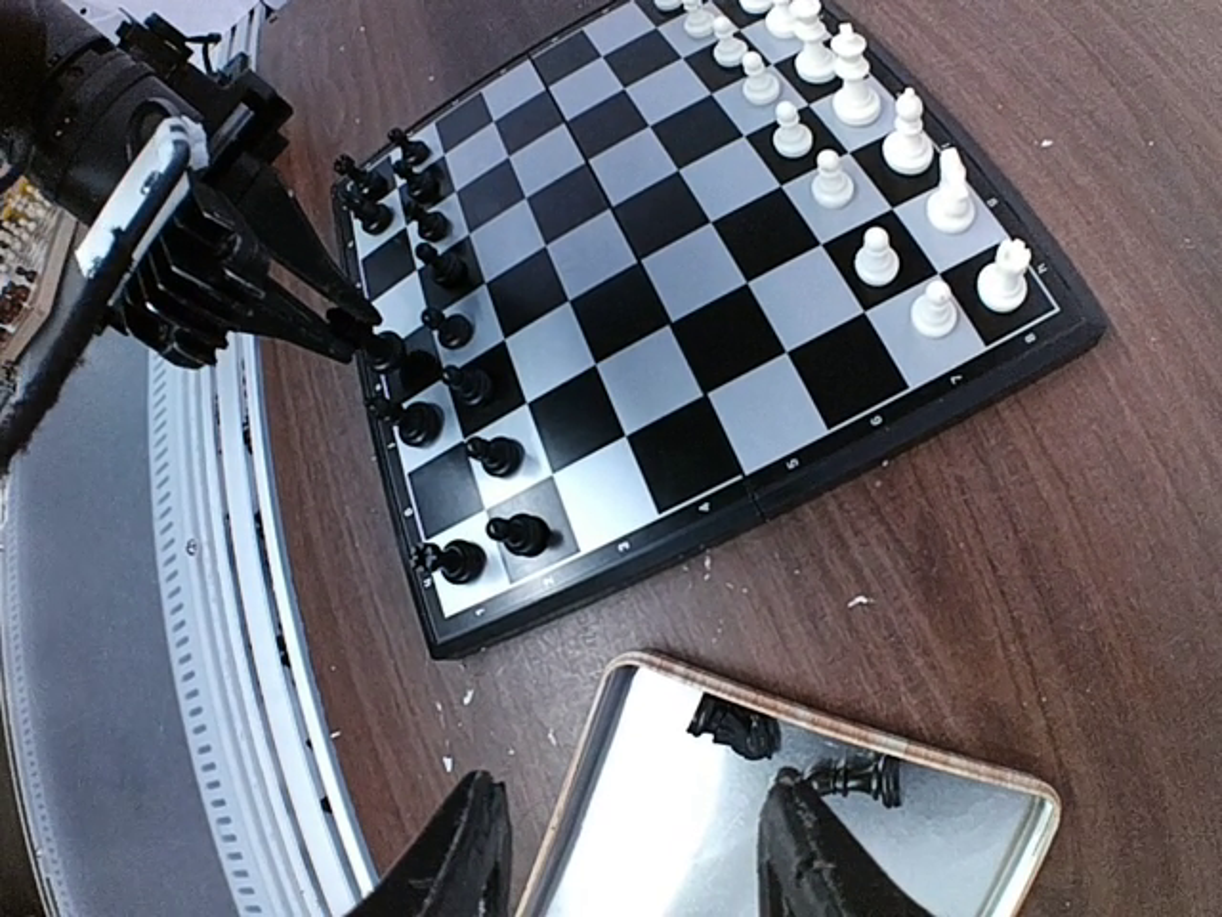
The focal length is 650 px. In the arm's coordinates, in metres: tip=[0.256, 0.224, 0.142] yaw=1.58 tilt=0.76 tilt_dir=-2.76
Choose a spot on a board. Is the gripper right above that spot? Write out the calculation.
Board: pixel (694, 362)
Going straight down, the gripper lands at: (749, 713)
Gap right in the image ~ -0.012 m
Gap up in the image ~ 0.122 m
Image right, in the arm's axes = (cos(yaw), sin(yaw)) = (cos(1.58), sin(1.58)) = (-0.009, 1.000)
Image up, in the arm's axes = (-sin(yaw), cos(yaw)) = (-1.000, -0.009)
Move = gap right * image right + gap up * image up = -0.012 * (-0.009, 1.000) + 0.122 * (-1.000, -0.009) = (-0.122, -0.013) m
Target = tip + move = (0.256, 0.224) + (-0.122, -0.013) = (0.134, 0.211) m
Length of the move = sqrt((-0.122)**2 + (-0.013)**2) = 0.123 m
Lined up (within 0.02 m)? 0.123 >= 0.02, so no
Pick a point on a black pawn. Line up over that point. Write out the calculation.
Black pawn: pixel (524, 533)
Going straight down, the gripper lands at: (749, 713)
Gap right in the image ~ -0.076 m
Gap up in the image ~ 0.065 m
Image right, in the arm's axes = (cos(yaw), sin(yaw)) = (cos(1.58), sin(1.58)) = (-0.009, 1.000)
Image up, in the arm's axes = (-sin(yaw), cos(yaw)) = (-1.000, -0.009)
Move = gap right * image right + gap up * image up = -0.076 * (-0.009, 1.000) + 0.065 * (-1.000, -0.009) = (-0.064, -0.077) m
Target = tip + move = (0.256, 0.224) + (-0.064, -0.077) = (0.192, 0.147) m
Length of the move = sqrt((-0.064)**2 + (-0.077)**2) = 0.100 m
Lined up to begin with (within 0.02 m)? 0.100 >= 0.02, so no
